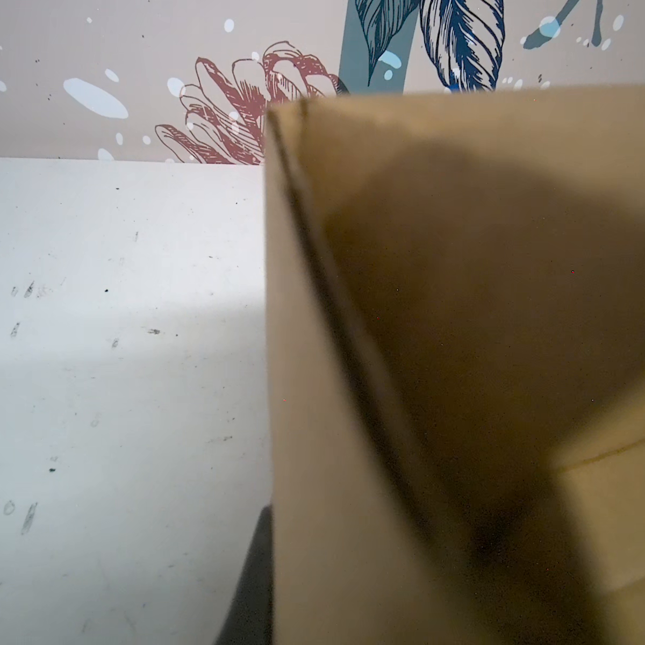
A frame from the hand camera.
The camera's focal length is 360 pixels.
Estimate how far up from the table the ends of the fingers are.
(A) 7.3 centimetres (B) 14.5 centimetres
(A) 7.3 centimetres
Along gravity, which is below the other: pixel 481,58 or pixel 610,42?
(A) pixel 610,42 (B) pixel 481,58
(B) pixel 481,58
